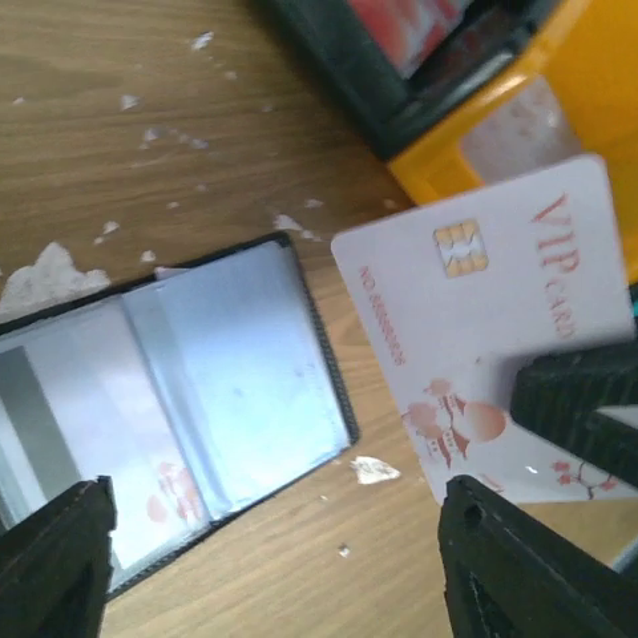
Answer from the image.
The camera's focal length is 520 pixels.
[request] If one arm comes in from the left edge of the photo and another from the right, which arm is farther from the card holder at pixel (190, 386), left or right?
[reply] Right.
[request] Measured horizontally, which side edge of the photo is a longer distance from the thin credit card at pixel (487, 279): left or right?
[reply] Left.
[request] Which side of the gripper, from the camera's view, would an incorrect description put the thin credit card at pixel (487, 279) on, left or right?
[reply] Left.
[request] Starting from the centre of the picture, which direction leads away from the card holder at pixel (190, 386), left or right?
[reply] Right.
